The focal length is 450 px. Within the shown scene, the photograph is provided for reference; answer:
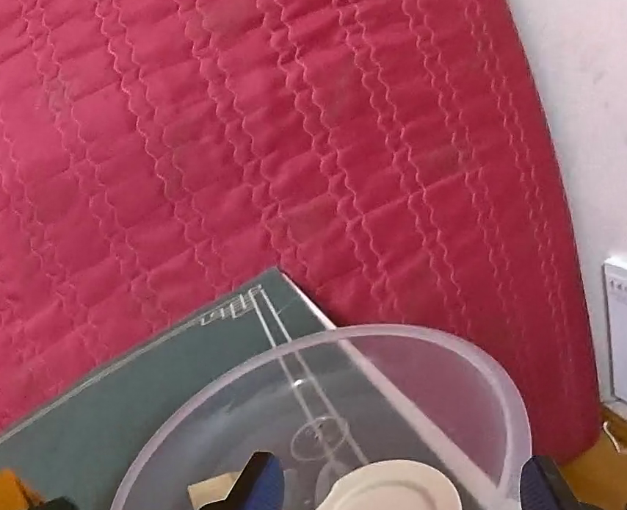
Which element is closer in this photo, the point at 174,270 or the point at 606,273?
the point at 174,270

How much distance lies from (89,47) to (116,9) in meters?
0.06

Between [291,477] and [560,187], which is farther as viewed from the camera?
[560,187]

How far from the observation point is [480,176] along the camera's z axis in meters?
0.66

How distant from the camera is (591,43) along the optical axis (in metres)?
0.54

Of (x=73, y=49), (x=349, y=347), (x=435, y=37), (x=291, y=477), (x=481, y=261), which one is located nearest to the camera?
(x=291, y=477)

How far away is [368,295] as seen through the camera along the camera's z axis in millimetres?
642

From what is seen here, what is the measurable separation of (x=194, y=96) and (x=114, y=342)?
33.8 cm

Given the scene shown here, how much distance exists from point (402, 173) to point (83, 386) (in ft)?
1.73

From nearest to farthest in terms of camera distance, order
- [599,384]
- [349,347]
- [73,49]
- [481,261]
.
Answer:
[349,347] → [73,49] → [481,261] → [599,384]

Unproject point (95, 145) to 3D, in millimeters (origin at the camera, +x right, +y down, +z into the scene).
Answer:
(-287, -151, 533)

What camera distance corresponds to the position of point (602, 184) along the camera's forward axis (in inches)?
25.14

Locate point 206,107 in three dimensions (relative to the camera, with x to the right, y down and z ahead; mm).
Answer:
(-144, -194, 562)

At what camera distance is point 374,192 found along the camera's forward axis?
0.63 meters

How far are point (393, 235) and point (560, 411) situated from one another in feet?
1.75

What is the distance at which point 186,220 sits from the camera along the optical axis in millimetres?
582

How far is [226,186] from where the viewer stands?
58.8 cm

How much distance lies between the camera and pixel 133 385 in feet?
1.48

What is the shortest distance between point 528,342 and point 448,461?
0.63 m

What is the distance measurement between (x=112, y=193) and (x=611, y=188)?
0.74 m

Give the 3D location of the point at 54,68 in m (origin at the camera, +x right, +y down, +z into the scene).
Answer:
(-0.357, -0.264, 0.504)

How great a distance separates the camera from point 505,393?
174 millimetres
